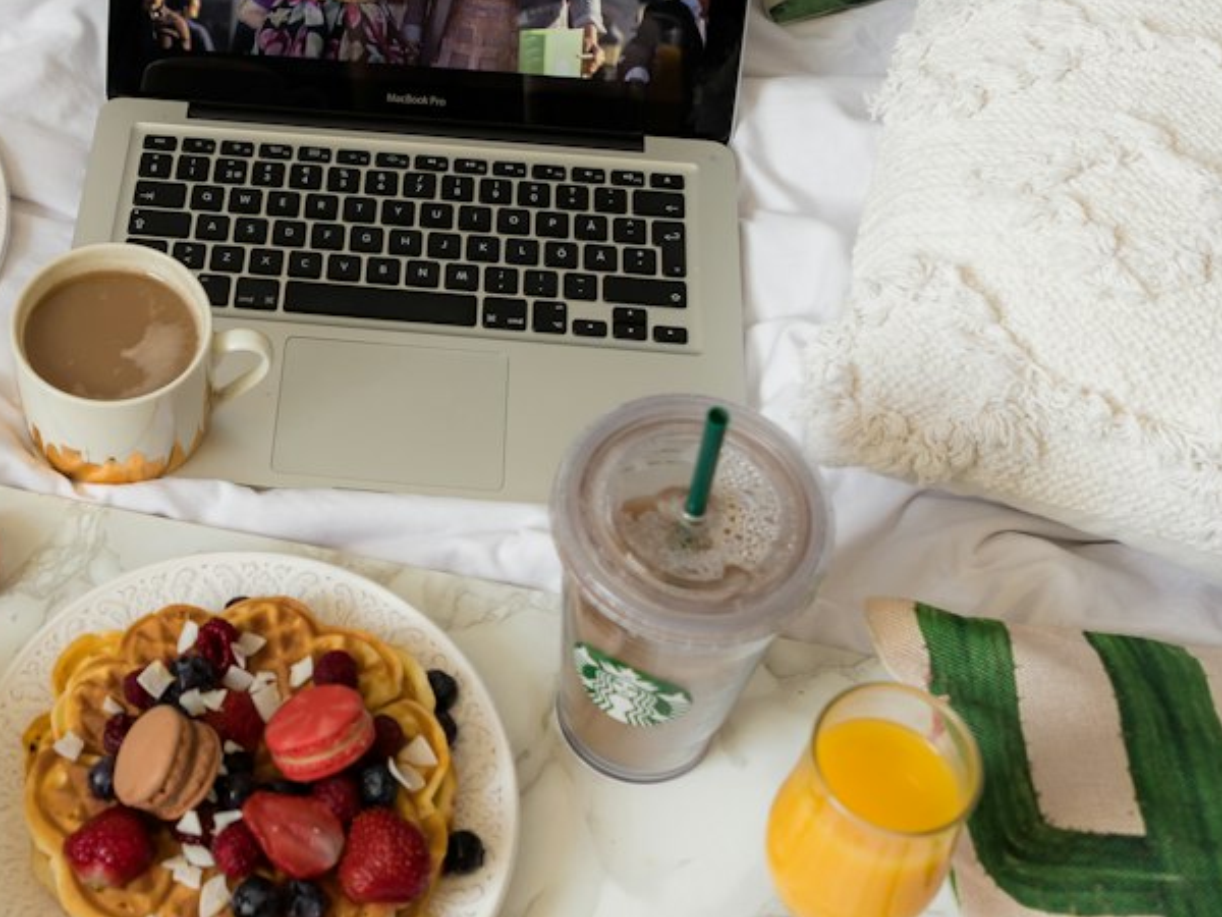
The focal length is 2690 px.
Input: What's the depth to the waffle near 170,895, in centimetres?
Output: 111.5 centimetres
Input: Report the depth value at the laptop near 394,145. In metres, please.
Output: 1.406 metres
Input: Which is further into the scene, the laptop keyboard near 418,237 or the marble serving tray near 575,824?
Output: the laptop keyboard
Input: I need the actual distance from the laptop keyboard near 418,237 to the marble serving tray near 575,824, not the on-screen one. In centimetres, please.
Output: 32.3 centimetres
